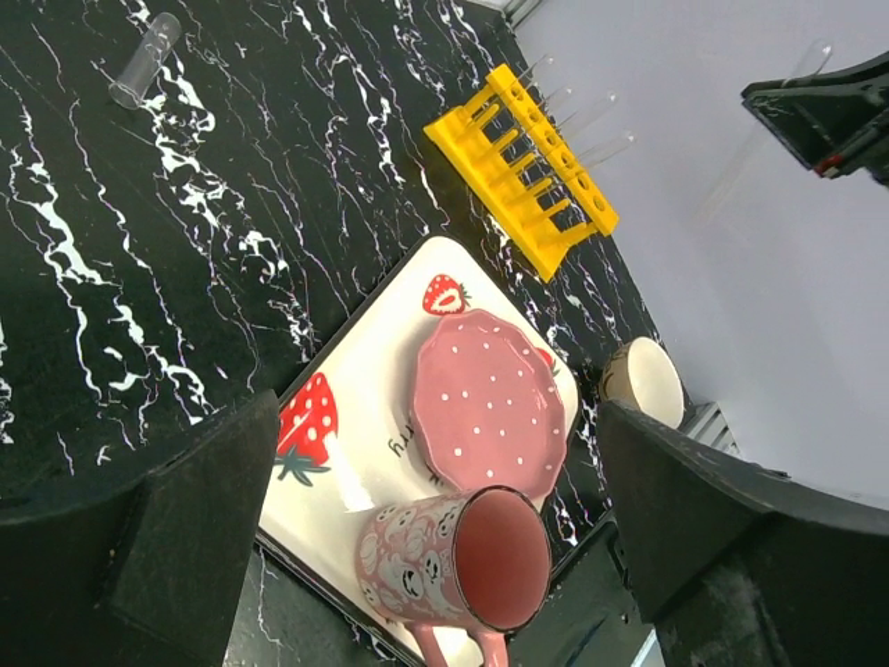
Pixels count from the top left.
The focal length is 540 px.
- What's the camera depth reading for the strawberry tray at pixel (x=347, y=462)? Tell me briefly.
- About 16.7 inches.
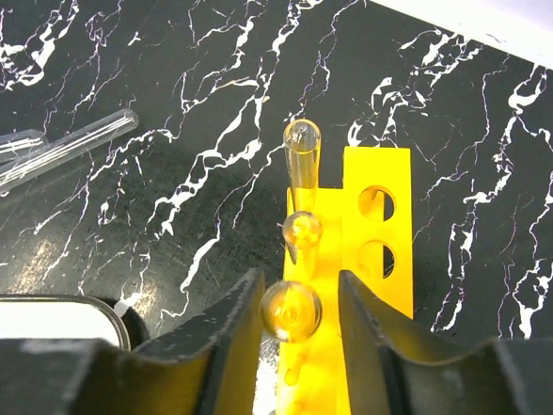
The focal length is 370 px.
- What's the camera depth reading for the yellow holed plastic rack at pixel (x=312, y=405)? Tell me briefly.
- About 10.0 inches.
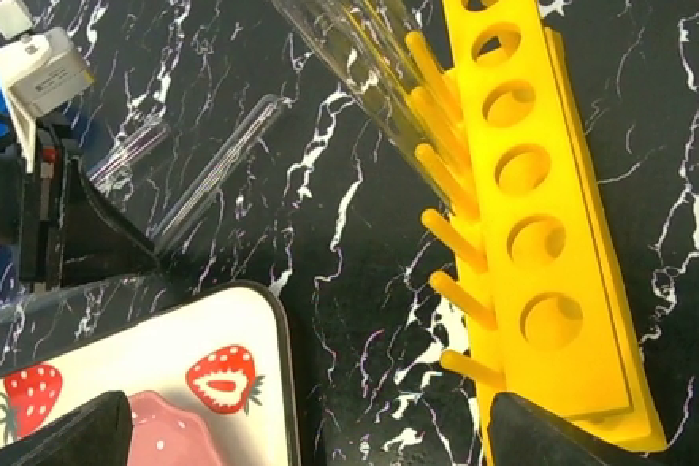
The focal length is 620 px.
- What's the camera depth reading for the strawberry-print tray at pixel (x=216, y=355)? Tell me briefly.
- About 16.5 inches.
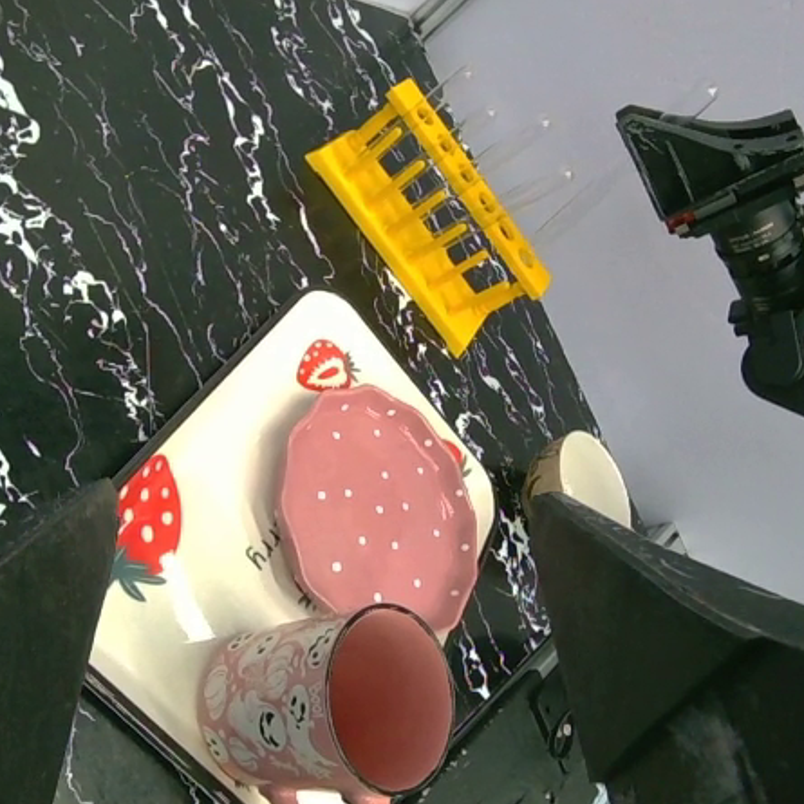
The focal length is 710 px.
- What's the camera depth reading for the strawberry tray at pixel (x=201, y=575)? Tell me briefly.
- About 16.8 inches.
